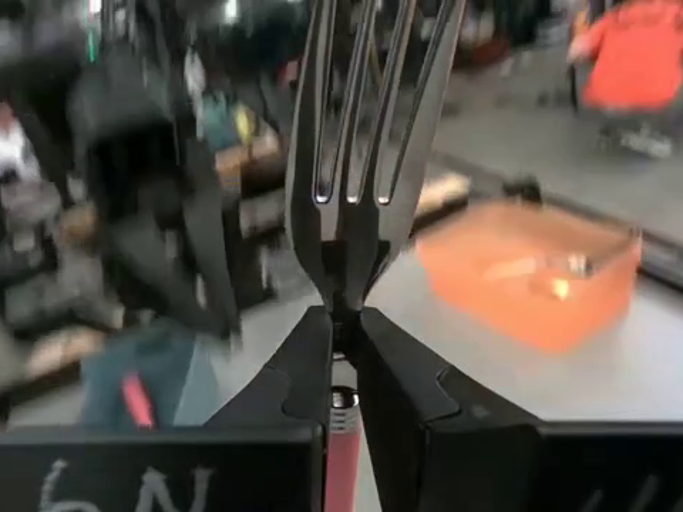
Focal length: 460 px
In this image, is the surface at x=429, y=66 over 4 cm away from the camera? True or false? true
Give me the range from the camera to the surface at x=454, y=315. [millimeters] 499
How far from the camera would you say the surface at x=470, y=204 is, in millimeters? 687
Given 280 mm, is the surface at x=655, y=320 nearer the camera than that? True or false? false
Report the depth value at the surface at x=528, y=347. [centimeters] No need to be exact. 43
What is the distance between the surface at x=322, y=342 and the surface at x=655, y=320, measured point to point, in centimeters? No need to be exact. 43
